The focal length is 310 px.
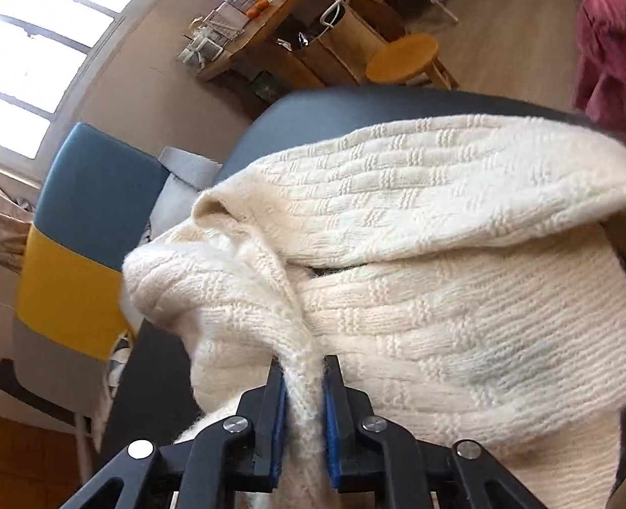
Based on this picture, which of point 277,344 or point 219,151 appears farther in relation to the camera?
point 219,151

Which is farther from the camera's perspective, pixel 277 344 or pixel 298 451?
pixel 277 344

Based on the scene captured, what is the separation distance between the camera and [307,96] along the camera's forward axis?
39.3 cm

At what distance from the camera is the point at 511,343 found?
11.5 cm

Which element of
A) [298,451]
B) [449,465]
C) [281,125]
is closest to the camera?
[449,465]

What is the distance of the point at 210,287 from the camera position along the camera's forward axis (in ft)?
0.460

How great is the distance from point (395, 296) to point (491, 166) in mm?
98

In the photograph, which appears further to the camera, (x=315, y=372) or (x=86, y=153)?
(x=86, y=153)

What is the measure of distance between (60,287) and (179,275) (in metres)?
1.064

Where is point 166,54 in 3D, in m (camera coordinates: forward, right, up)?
(0.952, -0.571, 0.822)

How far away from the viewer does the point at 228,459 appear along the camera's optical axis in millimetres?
64

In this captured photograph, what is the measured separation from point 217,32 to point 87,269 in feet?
3.100

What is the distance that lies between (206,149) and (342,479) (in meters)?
1.301

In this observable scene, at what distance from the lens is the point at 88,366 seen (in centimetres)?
93.6

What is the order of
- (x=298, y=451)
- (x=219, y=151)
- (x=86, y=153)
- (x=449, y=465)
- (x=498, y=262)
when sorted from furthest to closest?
(x=219, y=151), (x=86, y=153), (x=498, y=262), (x=298, y=451), (x=449, y=465)

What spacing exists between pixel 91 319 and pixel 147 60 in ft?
3.373

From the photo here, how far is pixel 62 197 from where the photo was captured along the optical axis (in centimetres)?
76.1

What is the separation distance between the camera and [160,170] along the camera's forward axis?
0.876m

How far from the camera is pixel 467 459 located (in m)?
0.060

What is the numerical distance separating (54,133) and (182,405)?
1.265 m

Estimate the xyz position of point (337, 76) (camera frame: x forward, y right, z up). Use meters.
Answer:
(0.875, 0.081, 0.574)

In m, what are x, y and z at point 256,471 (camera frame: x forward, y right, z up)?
(0.063, -0.014, -0.054)

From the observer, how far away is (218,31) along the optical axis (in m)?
0.858
